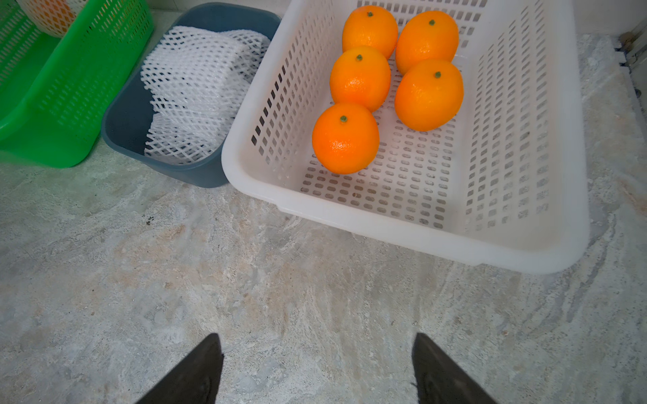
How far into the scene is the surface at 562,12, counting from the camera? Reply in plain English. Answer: Its depth is about 21.0 cm.
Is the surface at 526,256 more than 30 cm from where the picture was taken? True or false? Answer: false
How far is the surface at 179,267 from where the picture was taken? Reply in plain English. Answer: Around 27.1 cm.
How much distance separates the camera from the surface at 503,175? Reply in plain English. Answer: Approximately 21.6 cm.
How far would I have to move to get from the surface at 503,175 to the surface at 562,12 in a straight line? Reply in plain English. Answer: The distance is about 14.8 cm.
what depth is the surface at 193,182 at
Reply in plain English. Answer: Maybe 27.7 cm.
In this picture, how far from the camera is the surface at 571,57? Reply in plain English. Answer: 19.3 cm.
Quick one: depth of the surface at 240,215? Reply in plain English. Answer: It's 28.6 cm away.
